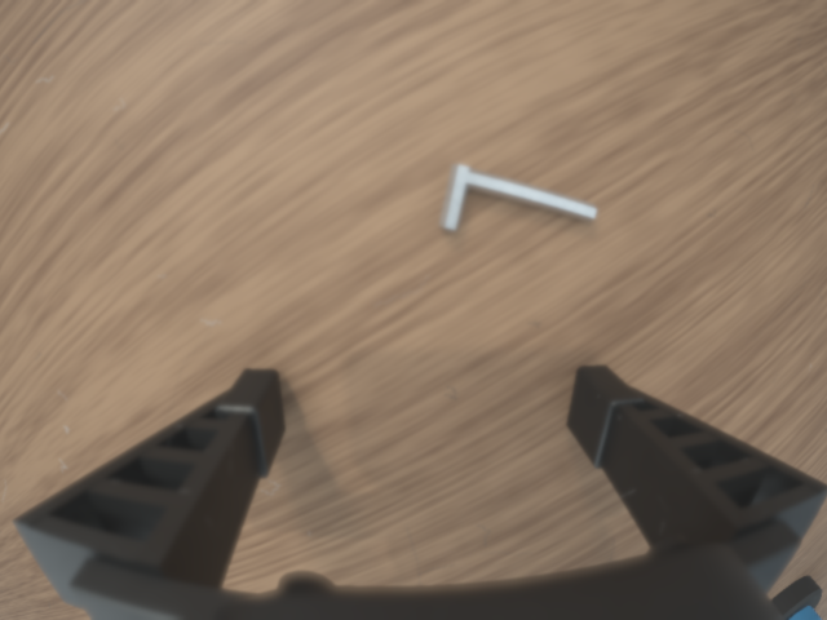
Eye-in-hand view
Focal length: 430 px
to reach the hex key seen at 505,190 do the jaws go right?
yes

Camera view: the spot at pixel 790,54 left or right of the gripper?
Right!

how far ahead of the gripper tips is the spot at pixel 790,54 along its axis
About 0.006 m, forward only.

